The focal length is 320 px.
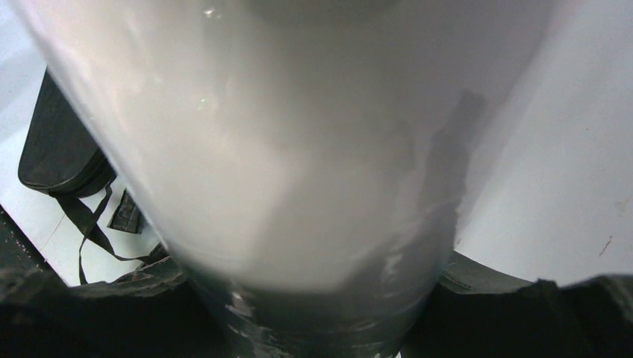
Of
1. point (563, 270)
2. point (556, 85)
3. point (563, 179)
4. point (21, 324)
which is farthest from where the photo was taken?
point (556, 85)

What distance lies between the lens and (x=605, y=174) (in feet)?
1.075

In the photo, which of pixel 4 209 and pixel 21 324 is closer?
pixel 21 324

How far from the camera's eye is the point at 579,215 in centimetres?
31.7

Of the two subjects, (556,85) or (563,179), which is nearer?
(563,179)

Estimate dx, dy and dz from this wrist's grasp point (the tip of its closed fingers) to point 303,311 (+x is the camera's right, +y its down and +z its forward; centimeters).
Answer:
(-0.2, 0.4, -9.7)

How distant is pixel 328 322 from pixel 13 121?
48.4 cm

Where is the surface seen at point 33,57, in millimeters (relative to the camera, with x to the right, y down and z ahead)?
(-352, -151, 392)

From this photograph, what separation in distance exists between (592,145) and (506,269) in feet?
0.552

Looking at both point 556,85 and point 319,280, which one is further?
point 556,85

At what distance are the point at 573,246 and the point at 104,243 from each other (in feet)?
1.469

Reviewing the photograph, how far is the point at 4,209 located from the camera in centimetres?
34.1

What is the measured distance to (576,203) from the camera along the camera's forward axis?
12.62 inches

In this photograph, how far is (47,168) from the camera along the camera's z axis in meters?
0.328

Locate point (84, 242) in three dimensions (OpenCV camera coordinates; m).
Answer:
(-0.241, 0.064, 0.326)

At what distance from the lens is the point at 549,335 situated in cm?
3.2

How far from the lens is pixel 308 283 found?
0.167 feet

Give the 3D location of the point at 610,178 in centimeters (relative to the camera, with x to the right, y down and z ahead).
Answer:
(29.9, -0.1, 32.6)

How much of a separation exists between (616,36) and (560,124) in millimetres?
141

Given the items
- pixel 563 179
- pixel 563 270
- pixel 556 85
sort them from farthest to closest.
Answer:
pixel 556 85, pixel 563 179, pixel 563 270

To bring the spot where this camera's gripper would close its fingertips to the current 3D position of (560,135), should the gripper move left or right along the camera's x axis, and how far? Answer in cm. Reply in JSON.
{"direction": "right", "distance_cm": 25.9}

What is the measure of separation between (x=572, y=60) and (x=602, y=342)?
455mm

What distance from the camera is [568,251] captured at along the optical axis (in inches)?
12.13

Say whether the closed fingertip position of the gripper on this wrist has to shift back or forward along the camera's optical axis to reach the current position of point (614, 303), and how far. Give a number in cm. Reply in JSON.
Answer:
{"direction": "back", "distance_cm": 11.7}

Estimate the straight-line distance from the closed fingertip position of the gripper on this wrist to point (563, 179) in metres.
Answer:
0.310

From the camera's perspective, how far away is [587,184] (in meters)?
0.325

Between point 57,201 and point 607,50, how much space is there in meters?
0.638
